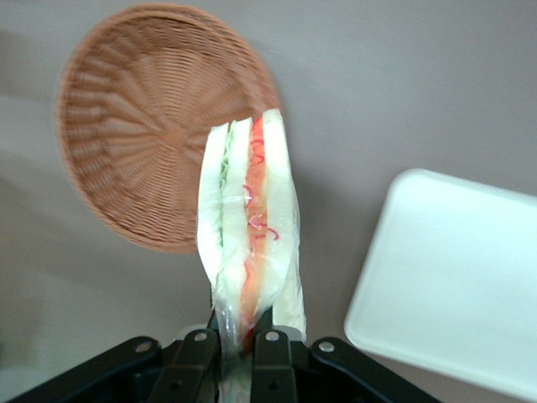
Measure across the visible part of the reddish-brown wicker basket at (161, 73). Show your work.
True size ≈ 28.4 cm
Edges: (97, 214), (213, 17)
Size in the image = sqrt((213 - 97)^2 + (214 - 17)^2) = 229 px
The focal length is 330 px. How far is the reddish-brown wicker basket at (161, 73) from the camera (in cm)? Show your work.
Distance = focal length * true size / size in the image = 330 * 28.4 / 229 = 40.9 cm
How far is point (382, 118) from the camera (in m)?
0.399
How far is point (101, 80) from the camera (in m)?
0.414
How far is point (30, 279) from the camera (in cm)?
54.2
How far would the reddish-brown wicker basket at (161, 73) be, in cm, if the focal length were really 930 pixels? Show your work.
Distance = focal length * true size / size in the image = 930 * 28.4 / 229 = 115.3 cm
